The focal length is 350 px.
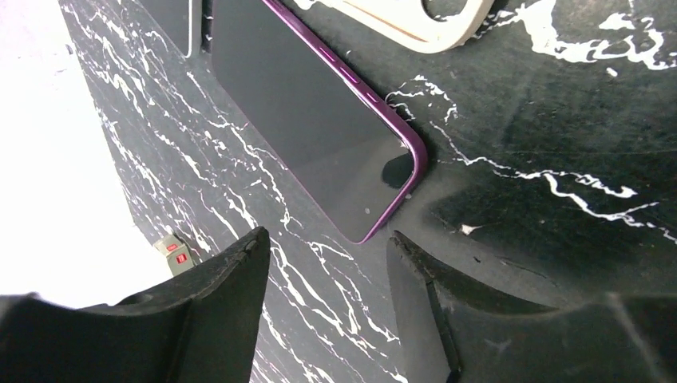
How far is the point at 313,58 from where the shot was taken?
0.15 meters

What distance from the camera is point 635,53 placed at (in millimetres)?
80

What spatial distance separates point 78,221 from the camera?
689 mm

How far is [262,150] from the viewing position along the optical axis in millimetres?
225

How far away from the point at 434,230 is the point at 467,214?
0.02 m

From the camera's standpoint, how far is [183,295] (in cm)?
7.7

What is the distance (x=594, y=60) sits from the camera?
8.6cm

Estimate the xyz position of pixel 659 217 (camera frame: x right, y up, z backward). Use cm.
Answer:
(8.6, -0.6, -8.9)

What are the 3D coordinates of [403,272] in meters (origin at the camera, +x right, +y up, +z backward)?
(0.023, -0.025, -0.113)

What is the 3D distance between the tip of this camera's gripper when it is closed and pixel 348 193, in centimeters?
2.7

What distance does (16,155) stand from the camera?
0.55m

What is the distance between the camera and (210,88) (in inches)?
9.56

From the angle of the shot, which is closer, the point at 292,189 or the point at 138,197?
the point at 292,189

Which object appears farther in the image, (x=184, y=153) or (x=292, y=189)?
(x=184, y=153)

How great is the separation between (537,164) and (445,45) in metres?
0.05

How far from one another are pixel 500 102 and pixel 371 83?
5.2 centimetres

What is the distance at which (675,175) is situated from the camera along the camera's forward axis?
0.08 meters

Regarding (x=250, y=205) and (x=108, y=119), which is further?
(x=108, y=119)

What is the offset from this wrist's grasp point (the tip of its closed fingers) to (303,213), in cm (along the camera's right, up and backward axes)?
(-1.6, 0.6, -6.9)

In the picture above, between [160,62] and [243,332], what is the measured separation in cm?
26.5

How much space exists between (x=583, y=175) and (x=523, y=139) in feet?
0.06

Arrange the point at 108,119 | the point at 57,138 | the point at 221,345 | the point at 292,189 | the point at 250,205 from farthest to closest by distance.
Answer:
the point at 57,138
the point at 108,119
the point at 250,205
the point at 292,189
the point at 221,345

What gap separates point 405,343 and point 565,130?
0.265ft

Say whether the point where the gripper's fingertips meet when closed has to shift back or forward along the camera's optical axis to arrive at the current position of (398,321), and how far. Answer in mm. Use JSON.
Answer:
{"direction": "back", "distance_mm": 27}

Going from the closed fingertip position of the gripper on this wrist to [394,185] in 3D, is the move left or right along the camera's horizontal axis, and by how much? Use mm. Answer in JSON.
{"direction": "right", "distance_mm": 28}

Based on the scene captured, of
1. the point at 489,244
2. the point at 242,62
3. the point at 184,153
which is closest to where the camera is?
the point at 489,244

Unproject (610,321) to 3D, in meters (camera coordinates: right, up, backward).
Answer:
(0.028, -0.013, -0.034)
